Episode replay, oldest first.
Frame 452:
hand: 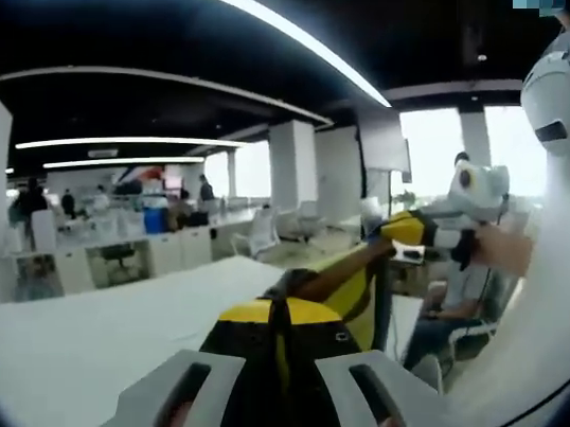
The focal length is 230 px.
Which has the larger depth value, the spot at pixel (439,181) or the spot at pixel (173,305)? spot at pixel (439,181)
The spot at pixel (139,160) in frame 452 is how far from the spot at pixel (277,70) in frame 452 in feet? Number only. 17
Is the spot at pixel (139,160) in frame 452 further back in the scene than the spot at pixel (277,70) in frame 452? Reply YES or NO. YES.
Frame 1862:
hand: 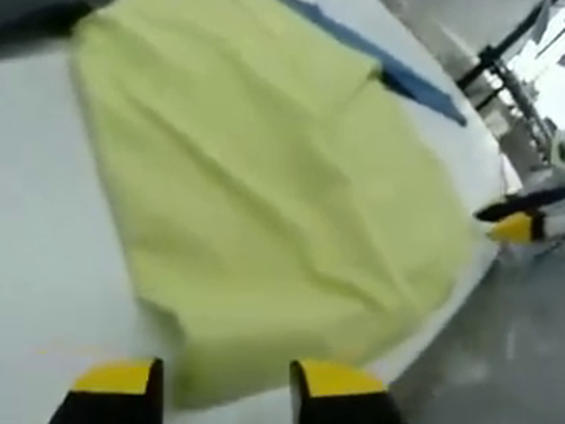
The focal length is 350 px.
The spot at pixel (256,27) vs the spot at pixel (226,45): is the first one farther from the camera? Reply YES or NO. YES.
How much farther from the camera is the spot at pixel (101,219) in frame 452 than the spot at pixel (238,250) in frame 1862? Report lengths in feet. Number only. 5
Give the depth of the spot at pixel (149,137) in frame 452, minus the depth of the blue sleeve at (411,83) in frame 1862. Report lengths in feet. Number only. 13
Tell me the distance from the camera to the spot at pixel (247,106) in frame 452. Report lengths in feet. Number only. 13
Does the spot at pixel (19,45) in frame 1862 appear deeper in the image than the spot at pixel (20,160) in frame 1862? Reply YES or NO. YES.
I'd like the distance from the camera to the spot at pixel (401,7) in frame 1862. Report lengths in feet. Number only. 10
